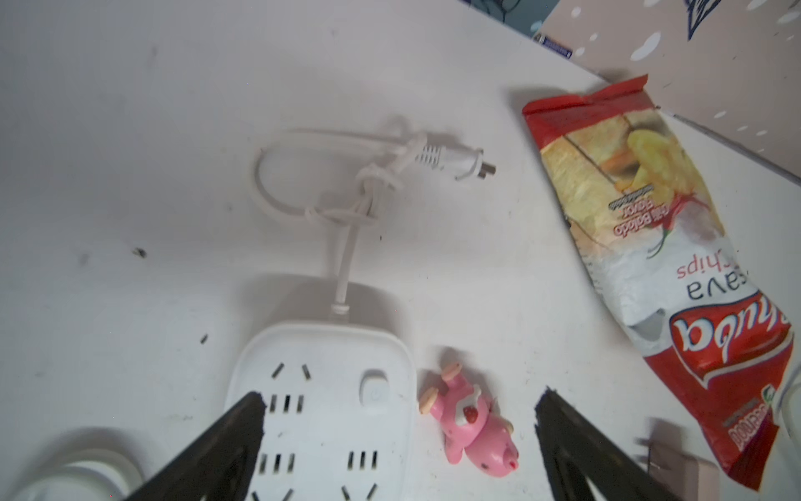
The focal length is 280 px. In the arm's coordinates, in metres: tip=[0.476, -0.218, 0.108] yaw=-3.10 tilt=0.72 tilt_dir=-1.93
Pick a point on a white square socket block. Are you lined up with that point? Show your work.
White square socket block: pixel (320, 403)
Where the gripper would land if lowered vertically: (355, 363)
Gap right in the image ≈ -0.019 m
Gap up in the image ≈ -0.018 m
Image right, in the arm's axes = (cos(yaw), sin(yaw)) = (cos(-3.10), sin(-3.10)) = (-0.999, -0.042)
Image up, in the arm's axes = (-sin(yaw), cos(yaw)) = (0.042, -0.999)
Move = gap right × image right + gap up × image up = -0.019 × (-0.999, -0.042) + (-0.018) × (0.042, -0.999) = (0.018, 0.019) m
New position = tip + move = (0.476, -0.218) + (0.018, 0.019) = (0.494, -0.199) m
Length of the move = √(0.018² + 0.019²) = 0.026 m
Lined up (within 0.02 m)? 0.026 ≥ 0.02, so no
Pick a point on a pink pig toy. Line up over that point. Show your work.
Pink pig toy: pixel (468, 425)
Where the gripper would land if lowered vertically: (355, 363)
Gap right in the image ≈ 0.069 m
Gap up in the image ≈ -0.037 m
Image right, in the arm's axes = (cos(yaw), sin(yaw)) = (cos(-3.10), sin(-3.10)) = (-0.999, -0.042)
Image up, in the arm's axes = (-sin(yaw), cos(yaw)) = (0.042, -0.999)
Move = gap right × image right + gap up × image up = 0.069 × (-0.999, -0.042) + (-0.037) × (0.042, -0.999) = (-0.070, 0.034) m
New position = tip + move = (0.476, -0.218) + (-0.070, 0.034) = (0.406, -0.184) m
Length of the move = √((-0.070)² + 0.034²) = 0.078 m
Lined up to begin with (within 0.02 m)? 0.078 ≥ 0.02, so no
